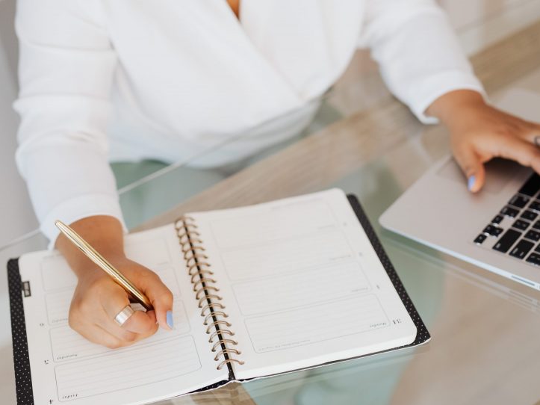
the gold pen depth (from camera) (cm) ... 105.2
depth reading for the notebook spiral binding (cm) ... 111.8
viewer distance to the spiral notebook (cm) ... 110.2
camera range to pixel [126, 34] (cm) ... 137.6
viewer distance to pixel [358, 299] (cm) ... 110.7
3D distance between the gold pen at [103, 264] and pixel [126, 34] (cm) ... 41.2
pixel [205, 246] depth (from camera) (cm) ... 117.8
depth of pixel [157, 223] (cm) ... 124.1
